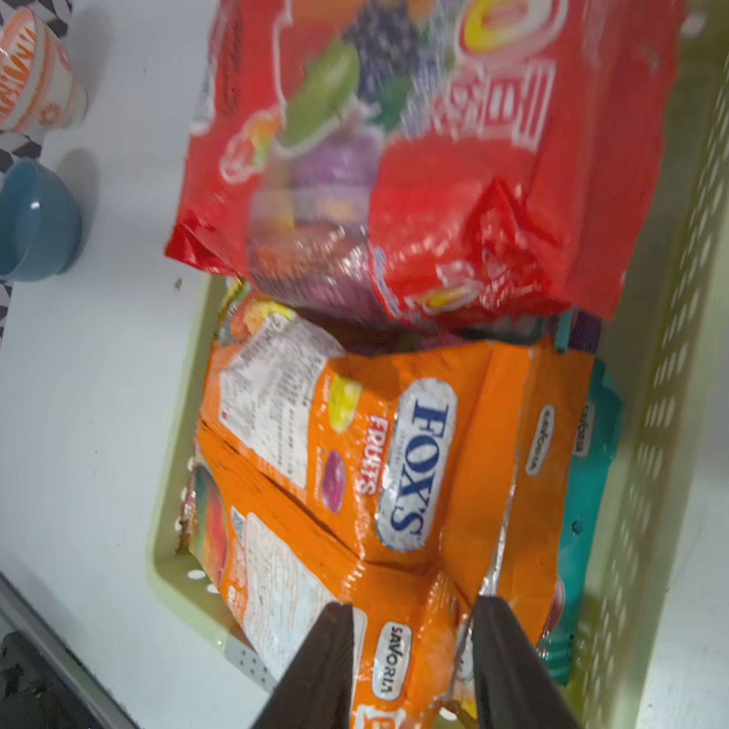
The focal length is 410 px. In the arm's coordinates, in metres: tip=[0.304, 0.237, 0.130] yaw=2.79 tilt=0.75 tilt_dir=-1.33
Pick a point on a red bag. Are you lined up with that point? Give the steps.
Red bag: at (390, 186)
Going straight down, the gripper lands at: (438, 586)
Error right in the picture ≈ -0.004 m
Error up in the picture ≈ 0.100 m
Picture right, in the arm's axes = (cos(yaw), sin(yaw)) = (cos(2.79), sin(2.79)) = (-0.939, 0.344)
Picture up, in the arm's axes = (-sin(yaw), cos(yaw)) = (-0.344, -0.939)
Move = error right × picture right + error up × picture up = -0.004 × (-0.939, 0.344) + 0.100 × (-0.344, -0.939) = (-0.031, -0.095) m
New position = tip + move = (0.304, 0.237) + (-0.031, -0.095) = (0.273, 0.142) m
Length of the move = √((-0.031)² + (-0.095)²) = 0.100 m
Lined up (within 0.02 m)? 0.100 ≥ 0.02, so no
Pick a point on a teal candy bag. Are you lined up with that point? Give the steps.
Teal candy bag: at (597, 436)
Going straight down, the gripper lands at: (438, 586)
Error right in the picture ≈ 0.041 m
Error up in the picture ≈ 0.040 m
Picture right, in the arm's axes = (cos(yaw), sin(yaw)) = (cos(2.79), sin(2.79)) = (-0.939, 0.344)
Picture up, in the arm's axes = (-sin(yaw), cos(yaw)) = (-0.344, -0.939)
Move = error right × picture right + error up × picture up = 0.041 × (-0.939, 0.344) + 0.040 × (-0.344, -0.939) = (-0.052, -0.023) m
New position = tip + move = (0.304, 0.237) + (-0.052, -0.023) = (0.252, 0.214) m
Length of the move = √((-0.052)² + (-0.023)²) = 0.057 m
Lined up (within 0.02 m)? 0.057 ≥ 0.02, so no
